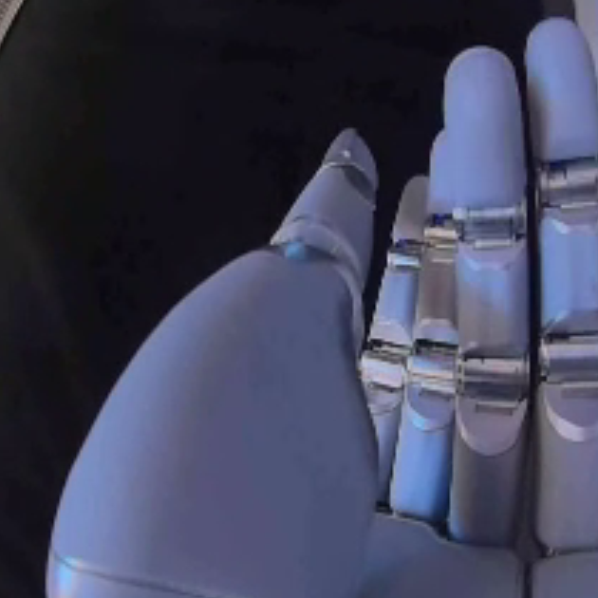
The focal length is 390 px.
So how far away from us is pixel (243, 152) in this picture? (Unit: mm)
739 millimeters

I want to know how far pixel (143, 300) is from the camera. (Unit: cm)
74.7 centimeters

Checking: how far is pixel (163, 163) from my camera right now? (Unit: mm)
783 millimeters

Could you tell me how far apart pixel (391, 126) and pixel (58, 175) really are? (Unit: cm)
81.0 centimeters

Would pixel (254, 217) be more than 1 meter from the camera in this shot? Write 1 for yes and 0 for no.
0

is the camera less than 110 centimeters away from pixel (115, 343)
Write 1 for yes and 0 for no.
1

